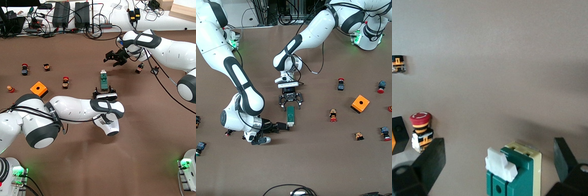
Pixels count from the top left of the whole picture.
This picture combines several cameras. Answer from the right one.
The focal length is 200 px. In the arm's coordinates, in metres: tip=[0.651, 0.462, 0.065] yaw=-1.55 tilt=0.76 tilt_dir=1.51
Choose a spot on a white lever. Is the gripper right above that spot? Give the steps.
White lever: at (501, 164)
Going straight down, the gripper lands at: (547, 124)
Gap right in the picture ≈ -0.022 m
Gap up in the picture ≈ -0.033 m
Picture right, in the arm's axes = (cos(yaw), sin(yaw)) = (cos(-1.55), sin(-1.55)) = (0.021, -1.000)
Picture up, in the arm's axes = (-sin(yaw), cos(yaw)) = (1.000, 0.021)
Move = gap right × picture right + gap up × picture up = -0.022 × (0.021, -1.000) + (-0.033) × (1.000, 0.021) = (-0.033, 0.021) m
Target = tip + move = (0.651, 0.462) + (-0.033, 0.021) = (0.618, 0.483) m
Distance to move = √((-0.033)² + 0.021²) = 0.039 m
Lined up (within 0.02 m)? 0.039 ≥ 0.02, so no
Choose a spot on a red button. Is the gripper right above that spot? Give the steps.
Red button: at (422, 129)
Going straight down, the gripper lands at: (547, 124)
Gap right in the picture ≈ -0.278 m
Gap up in the picture ≈ -0.062 m
Picture right, in the arm's axes = (cos(yaw), sin(yaw)) = (cos(-1.55), sin(-1.55)) = (0.021, -1.000)
Picture up, in the arm's axes = (-sin(yaw), cos(yaw)) = (1.000, 0.021)
Move = gap right × picture right + gap up × picture up = -0.278 × (0.021, -1.000) + (-0.062) × (1.000, 0.021) = (-0.068, 0.277) m
Target = tip + move = (0.651, 0.462) + (-0.068, 0.277) = (0.583, 0.739) m
Distance to move = √((-0.068)² + 0.277²) = 0.285 m
Lined up (within 0.02 m)? 0.285 ≥ 0.02, so no
